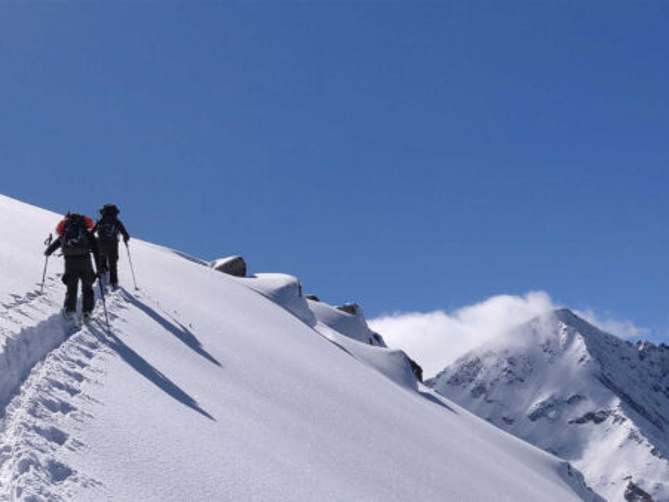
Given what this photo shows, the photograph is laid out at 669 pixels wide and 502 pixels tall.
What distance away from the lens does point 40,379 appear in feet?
30.5

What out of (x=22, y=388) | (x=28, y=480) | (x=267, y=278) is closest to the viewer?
(x=28, y=480)

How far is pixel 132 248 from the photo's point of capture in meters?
29.1

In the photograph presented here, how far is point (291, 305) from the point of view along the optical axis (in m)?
32.7

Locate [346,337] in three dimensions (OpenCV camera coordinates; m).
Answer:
(0.56, 4.16, 34.73)

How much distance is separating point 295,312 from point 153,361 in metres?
20.3

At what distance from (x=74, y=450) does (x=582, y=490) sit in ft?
94.3

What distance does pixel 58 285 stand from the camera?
15891 mm

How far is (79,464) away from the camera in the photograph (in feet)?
23.4

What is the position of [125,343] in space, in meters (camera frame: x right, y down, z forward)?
(-3.73, 1.65, 12.84)

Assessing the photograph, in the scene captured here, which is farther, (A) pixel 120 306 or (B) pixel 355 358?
(B) pixel 355 358

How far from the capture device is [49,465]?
6.87 m

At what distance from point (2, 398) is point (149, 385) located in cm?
239

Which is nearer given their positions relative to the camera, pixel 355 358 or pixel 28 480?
pixel 28 480

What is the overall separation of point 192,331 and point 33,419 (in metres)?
8.45

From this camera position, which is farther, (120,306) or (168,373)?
(120,306)

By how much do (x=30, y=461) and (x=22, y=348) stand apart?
12.5 feet

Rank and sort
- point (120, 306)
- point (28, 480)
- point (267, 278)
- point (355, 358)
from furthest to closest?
point (267, 278) > point (355, 358) > point (120, 306) > point (28, 480)

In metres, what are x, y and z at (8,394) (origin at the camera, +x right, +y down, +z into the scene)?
(-3.97, 1.74, 8.74)

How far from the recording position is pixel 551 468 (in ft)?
97.0

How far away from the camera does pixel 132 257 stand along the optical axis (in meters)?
26.9

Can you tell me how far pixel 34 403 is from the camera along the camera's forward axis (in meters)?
8.37

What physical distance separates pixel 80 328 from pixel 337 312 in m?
28.2
